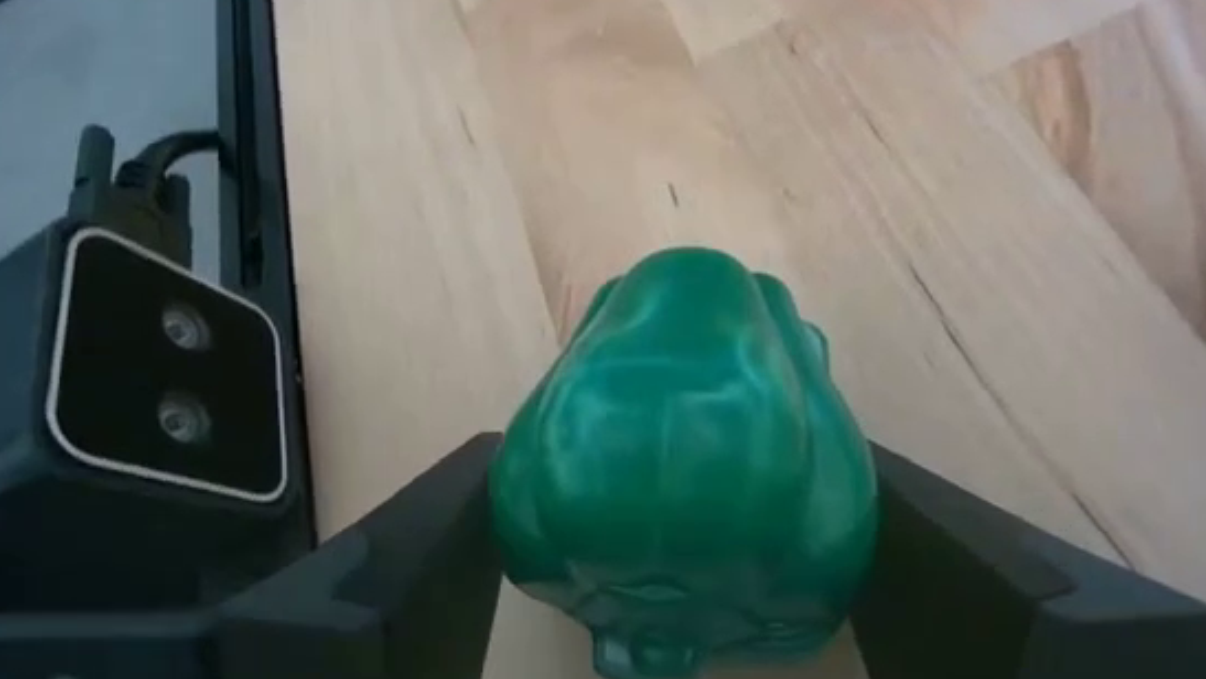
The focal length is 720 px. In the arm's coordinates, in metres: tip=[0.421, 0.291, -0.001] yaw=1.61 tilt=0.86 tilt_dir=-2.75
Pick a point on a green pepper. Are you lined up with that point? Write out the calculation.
Green pepper: at (684, 450)
Spot straight below the gripper: (669, 451)
Offset right in the picture ~ 0.012 m
Offset up in the picture ~ -0.010 m
Picture right, in the arm's axes = (cos(yaw), sin(yaw)) = (cos(1.61), sin(1.61)) = (-0.039, 0.999)
Picture up, in the arm's axes = (-sin(yaw), cos(yaw)) = (-0.999, -0.039)
Move = offset right * picture right + offset up * picture up = 0.012 * (-0.039, 0.999) + (-0.010) * (-0.999, -0.039) = (0.010, 0.012) m
New position = tip + move = (0.421, 0.291) + (0.010, 0.012) = (0.431, 0.303) m
Distance to move = sqrt(0.010**2 + 0.012**2) = 0.016 m
Lined up (within 0.02 m)? 0.016 < 0.02, so yes
